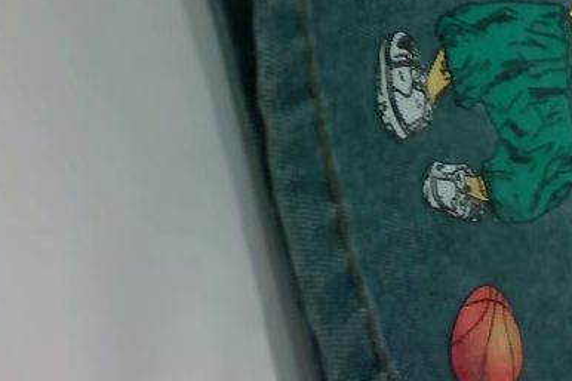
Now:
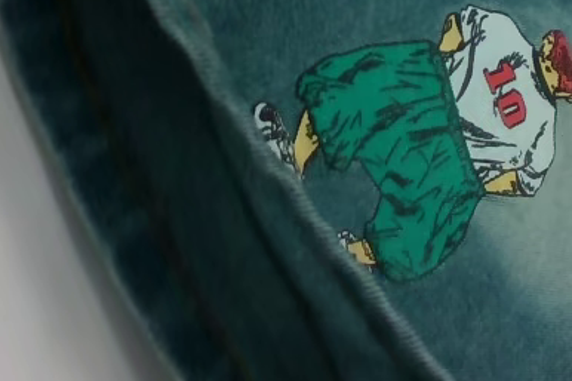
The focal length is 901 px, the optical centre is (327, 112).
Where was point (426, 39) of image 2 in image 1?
[558, 3]
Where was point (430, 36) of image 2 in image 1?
[563, 1]
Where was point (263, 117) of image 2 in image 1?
[400, 45]
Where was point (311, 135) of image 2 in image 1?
[445, 72]
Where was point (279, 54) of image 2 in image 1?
out of view
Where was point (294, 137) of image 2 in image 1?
[428, 69]
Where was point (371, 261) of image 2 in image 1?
[484, 198]
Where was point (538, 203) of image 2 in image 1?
out of view
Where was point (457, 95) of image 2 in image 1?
out of view
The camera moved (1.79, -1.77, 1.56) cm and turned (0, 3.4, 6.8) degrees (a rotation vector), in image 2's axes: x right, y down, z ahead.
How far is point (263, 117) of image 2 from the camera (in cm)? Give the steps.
Match in image 1: (400, 45)
Lens distortion: small
Without the rotation = (400, 45) rotated by (0, -3.4, -6.8) degrees = (338, 40)
Parallax in y = 40 - 117 = -77 px
Pixels from centre = 40 - 112 = -72 px
Depth = (focal length · move down - pixels from centre · move ahead) / parallax = (901 · (-1.77) - (-72) · 1.56) / (-77) = (-1594.77 - (-112.32)) / (-77) = -1482.45 / (-77) = 19.3 cm
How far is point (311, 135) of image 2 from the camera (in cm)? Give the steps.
Match in image 1: (445, 72)
Lens distortion: small
Without the rotation = (445, 72) rotated by (0, -3.4, -6.8) degrees = (386, 62)
Parallax in x = 386 - 311 = 75 px
Pixels from centre = 386 - 327 = 59 px
Depth = (focal length · move right - pixels from centre · move ahead) / parallax = (901 · 1.79 - 59 · 1.56) / 75 = (1612.79 - 92.04) / 75 = 1520.75 / 75 = 20.3 cm
